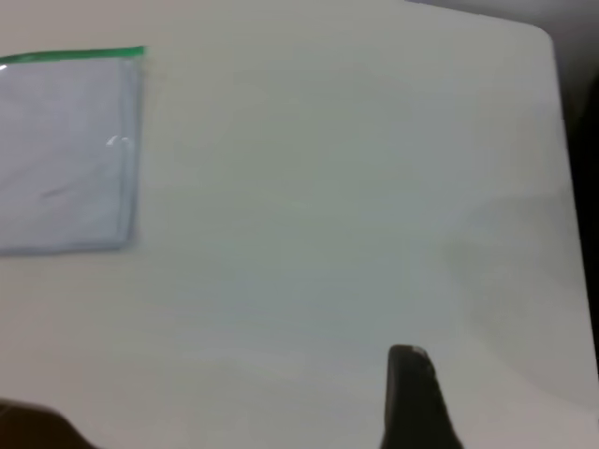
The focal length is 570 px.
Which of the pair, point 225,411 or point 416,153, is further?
point 416,153

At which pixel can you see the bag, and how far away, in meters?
(65, 154), 0.546 meters

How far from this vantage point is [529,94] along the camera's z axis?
2.136ft

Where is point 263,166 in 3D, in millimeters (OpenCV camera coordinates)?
(-31, -62, 564)

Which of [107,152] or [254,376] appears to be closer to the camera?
[254,376]

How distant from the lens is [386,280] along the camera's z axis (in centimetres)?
51.7

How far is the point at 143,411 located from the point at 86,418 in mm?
42

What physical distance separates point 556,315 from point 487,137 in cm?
20.4

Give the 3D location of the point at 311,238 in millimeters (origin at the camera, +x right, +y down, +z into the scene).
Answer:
(16, 9, 530)

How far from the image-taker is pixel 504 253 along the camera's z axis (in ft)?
1.78

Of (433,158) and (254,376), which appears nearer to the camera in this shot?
(254,376)

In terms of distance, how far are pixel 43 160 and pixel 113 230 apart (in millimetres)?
103

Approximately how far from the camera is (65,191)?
0.53 m

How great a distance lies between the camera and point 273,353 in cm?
47.3

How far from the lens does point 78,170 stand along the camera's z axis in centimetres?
53.8

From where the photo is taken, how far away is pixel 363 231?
54.0 centimetres

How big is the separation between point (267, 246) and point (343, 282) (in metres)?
0.08

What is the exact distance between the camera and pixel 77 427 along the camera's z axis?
16.96 inches
